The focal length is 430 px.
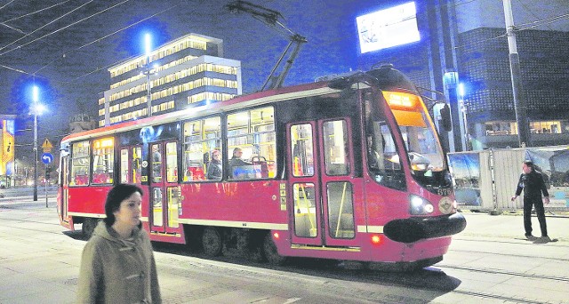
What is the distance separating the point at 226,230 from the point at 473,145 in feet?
133

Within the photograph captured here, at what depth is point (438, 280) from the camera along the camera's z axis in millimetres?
6688

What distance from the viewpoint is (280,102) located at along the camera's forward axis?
313 inches

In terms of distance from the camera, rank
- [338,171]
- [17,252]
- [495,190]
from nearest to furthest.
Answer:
[338,171], [17,252], [495,190]

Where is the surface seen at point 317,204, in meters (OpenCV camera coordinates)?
(0.57, 0.90, 7.36)

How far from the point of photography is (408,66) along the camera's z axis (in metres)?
46.0

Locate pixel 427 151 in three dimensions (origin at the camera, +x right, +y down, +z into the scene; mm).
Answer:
(2409, -8, 7293)

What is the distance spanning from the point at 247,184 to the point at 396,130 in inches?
120

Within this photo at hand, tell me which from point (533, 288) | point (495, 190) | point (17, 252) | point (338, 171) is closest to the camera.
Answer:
point (533, 288)

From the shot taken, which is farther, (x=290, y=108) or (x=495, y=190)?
(x=495, y=190)

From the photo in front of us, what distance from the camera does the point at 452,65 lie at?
4375 cm

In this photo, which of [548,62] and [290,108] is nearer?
[290,108]

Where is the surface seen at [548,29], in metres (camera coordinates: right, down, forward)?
(28.03, -12.95, 45.78)

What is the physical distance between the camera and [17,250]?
11023mm

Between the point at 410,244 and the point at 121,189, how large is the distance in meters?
4.95

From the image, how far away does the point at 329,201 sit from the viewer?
728 centimetres

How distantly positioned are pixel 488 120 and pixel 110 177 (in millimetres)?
40567

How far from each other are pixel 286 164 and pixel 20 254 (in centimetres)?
718

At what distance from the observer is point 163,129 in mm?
10266

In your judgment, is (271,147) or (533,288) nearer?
(533,288)

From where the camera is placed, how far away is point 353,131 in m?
7.12

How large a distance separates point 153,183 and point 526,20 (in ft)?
134

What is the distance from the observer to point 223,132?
8.87 metres
